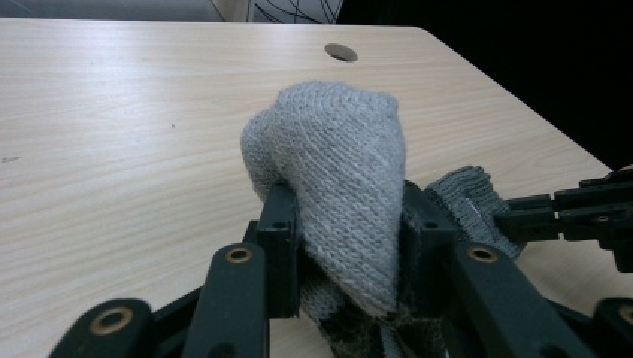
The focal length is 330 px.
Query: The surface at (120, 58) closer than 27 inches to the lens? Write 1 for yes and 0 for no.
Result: 1
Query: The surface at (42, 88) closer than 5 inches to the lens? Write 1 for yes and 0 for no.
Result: 0
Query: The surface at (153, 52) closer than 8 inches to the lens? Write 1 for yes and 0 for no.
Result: 0
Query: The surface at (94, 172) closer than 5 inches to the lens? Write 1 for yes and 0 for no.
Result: 0
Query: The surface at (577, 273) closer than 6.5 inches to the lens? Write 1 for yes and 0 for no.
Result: 0
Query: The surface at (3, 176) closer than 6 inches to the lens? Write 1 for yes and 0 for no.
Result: 0
